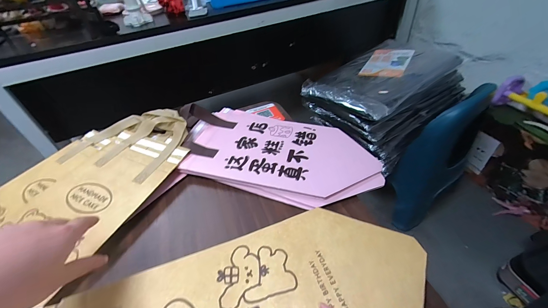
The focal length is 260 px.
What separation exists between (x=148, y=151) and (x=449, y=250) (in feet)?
3.671

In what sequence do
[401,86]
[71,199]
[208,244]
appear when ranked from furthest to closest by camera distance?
[401,86] > [71,199] > [208,244]

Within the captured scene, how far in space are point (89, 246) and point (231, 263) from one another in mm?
227

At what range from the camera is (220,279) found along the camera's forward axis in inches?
12.68

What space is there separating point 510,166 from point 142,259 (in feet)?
4.338

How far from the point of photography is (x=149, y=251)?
0.402m

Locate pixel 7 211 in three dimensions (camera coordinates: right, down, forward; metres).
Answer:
(-0.481, 0.103, 0.462)

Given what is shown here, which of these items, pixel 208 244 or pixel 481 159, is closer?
pixel 208 244

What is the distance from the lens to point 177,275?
1.060ft

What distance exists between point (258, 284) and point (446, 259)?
965 millimetres

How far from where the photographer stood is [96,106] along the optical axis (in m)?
1.139

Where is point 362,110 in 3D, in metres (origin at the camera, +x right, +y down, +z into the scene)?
(0.264, -0.131, 0.764)

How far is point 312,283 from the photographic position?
31.2 cm

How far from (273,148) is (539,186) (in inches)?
43.16

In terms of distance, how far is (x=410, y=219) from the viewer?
40.39 inches

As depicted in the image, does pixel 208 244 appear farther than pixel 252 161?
No

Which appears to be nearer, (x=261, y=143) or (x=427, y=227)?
(x=261, y=143)

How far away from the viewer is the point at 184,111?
0.587 metres

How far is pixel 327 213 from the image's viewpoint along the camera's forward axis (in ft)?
1.229

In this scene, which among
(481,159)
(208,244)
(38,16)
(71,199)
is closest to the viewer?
(208,244)

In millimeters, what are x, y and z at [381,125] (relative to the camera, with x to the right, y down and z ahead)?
(334, -89, 794)

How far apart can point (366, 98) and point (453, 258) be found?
28.03 inches

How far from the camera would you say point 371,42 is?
1529 mm
